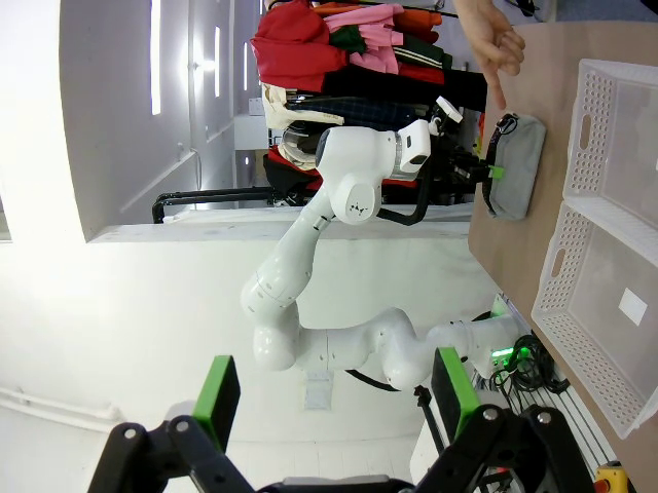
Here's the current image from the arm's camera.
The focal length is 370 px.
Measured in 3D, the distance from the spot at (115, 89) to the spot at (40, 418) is 10.8 ft.
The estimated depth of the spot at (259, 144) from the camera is 19.0 ft.
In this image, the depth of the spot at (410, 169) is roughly 2.0 ft.
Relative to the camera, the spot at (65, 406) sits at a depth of 8.5 ft.
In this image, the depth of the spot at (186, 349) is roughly 7.1 ft.
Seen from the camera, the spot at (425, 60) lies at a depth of 5.1 ft.
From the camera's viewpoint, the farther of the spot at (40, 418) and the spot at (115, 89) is the spot at (40, 418).
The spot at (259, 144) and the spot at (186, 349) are 14.2 ft apart.
